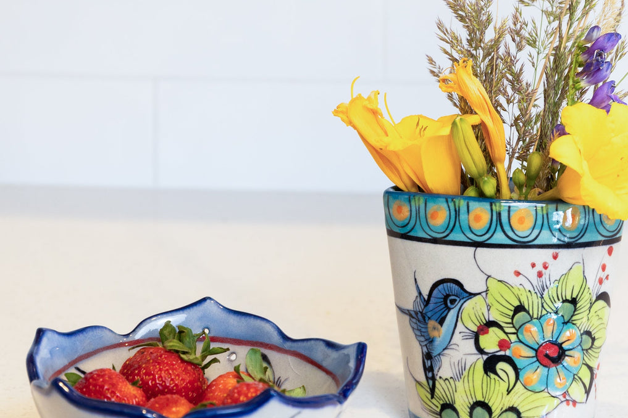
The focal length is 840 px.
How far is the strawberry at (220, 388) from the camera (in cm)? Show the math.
Opposite edges: (234, 370), (207, 401)
Physical size: about 2.1 cm
Size in pixels = sqrt((234 - 207)^2 + (401 - 370)^2) = 41 px
Distance = focal length * physical size / size in pixels = 840 * 2.1 / 41 = 43.0 cm
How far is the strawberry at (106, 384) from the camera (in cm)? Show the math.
Opposite edges: (74, 385), (145, 395)
Physical size: about 3.5 cm
Size in pixels = sqrt((145 - 74)^2 + (395 - 385)^2) = 72 px
Distance = focal length * physical size / size in pixels = 840 * 3.5 / 72 = 40.8 cm
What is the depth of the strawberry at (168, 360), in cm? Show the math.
Opposite edges: (204, 330), (148, 399)
Physical size: about 4.8 cm
Size in pixels = sqrt((204 - 148)^2 + (399 - 330)^2) = 89 px
Distance = focal length * physical size / size in pixels = 840 * 4.8 / 89 = 45.3 cm
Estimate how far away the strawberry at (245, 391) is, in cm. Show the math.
Opposite edges: (222, 404), (265, 383)
Physical size: about 2.3 cm
Size in pixels = sqrt((265 - 222)^2 + (404 - 383)^2) = 48 px
Distance = focal length * physical size / size in pixels = 840 * 2.3 / 48 = 40.2 cm
